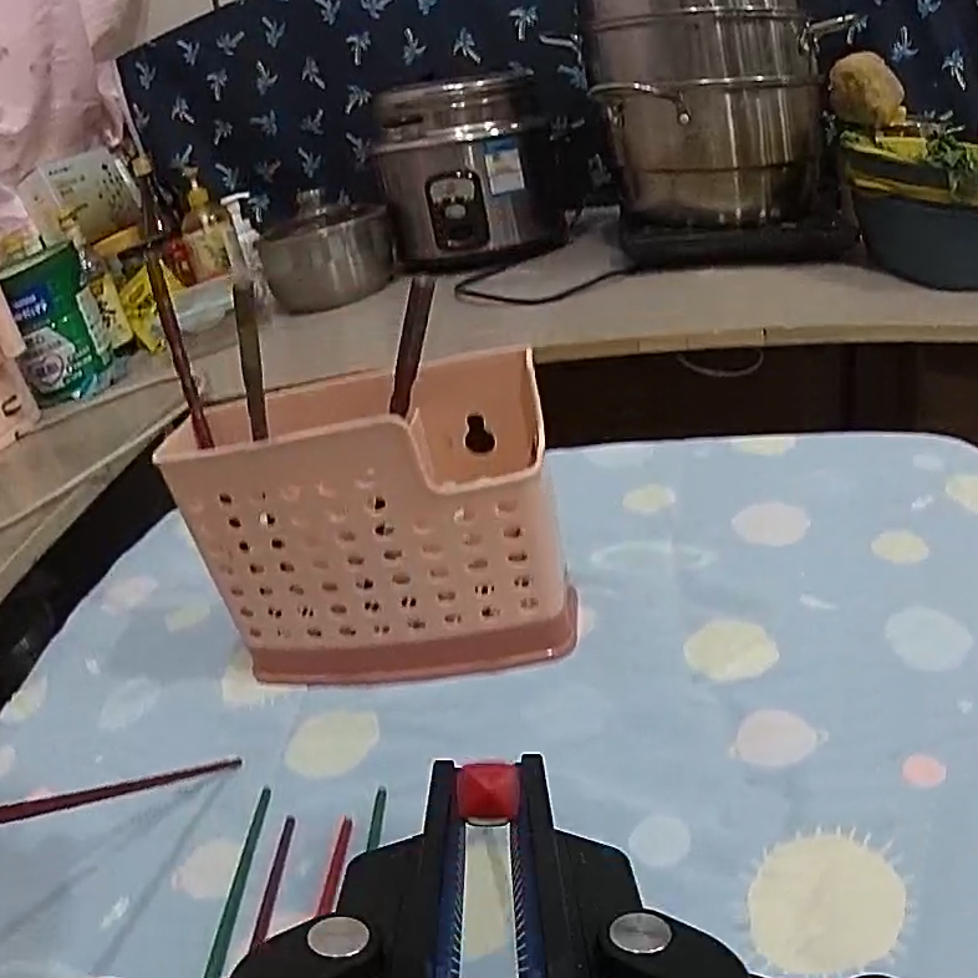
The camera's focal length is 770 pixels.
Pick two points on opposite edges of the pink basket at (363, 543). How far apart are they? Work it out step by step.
Real size ~ 16.1 cm
Edge pixels: (337, 378), (392, 679)
Apparent size = sqrt((392 - 337)**2 + (679 - 378)**2) = 306 px
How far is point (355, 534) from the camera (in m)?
0.36
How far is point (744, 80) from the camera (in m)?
0.66
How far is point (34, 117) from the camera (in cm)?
89.6
